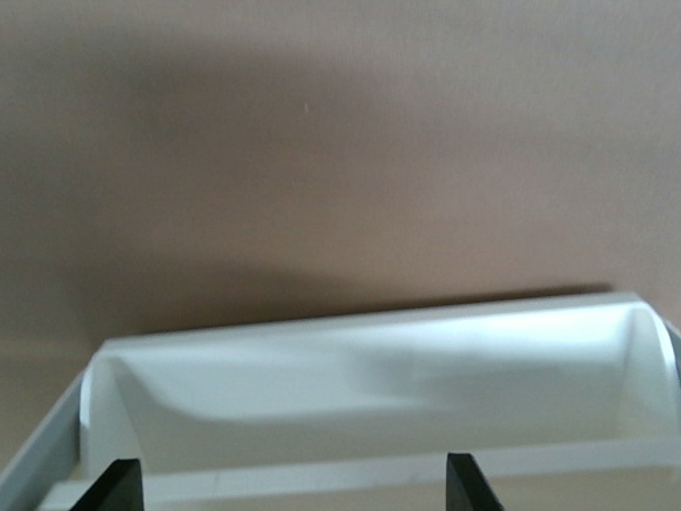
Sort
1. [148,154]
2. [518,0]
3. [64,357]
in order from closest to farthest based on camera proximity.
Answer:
[518,0] < [148,154] < [64,357]

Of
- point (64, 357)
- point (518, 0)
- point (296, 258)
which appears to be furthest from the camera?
point (64, 357)

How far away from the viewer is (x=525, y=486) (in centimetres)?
17.7

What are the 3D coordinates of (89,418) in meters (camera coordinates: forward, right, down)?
(0.224, -0.112, 0.073)

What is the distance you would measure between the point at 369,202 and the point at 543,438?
0.480 ft

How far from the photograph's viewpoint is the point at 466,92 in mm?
207

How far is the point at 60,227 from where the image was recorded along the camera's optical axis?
232 millimetres

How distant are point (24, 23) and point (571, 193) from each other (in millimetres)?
232

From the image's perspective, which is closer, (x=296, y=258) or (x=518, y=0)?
(x=518, y=0)

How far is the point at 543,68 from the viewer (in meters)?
0.204

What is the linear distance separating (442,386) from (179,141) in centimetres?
16.2

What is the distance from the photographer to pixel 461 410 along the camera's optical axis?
0.814 feet

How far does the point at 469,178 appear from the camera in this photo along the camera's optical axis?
0.729 ft

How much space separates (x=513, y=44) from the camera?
200mm

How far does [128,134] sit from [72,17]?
0.046 meters

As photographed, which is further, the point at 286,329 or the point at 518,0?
the point at 286,329

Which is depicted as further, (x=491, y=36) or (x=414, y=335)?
(x=414, y=335)

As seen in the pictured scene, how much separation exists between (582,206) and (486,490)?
0.148 m

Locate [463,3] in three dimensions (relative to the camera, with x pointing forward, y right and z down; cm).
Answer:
(19.4, 4.6, -9.3)

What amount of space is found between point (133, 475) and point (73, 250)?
0.134 m

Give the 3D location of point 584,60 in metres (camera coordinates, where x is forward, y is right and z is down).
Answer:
(0.202, 0.095, -0.075)

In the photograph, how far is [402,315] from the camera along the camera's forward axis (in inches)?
9.20

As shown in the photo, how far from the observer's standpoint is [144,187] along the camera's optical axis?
224mm
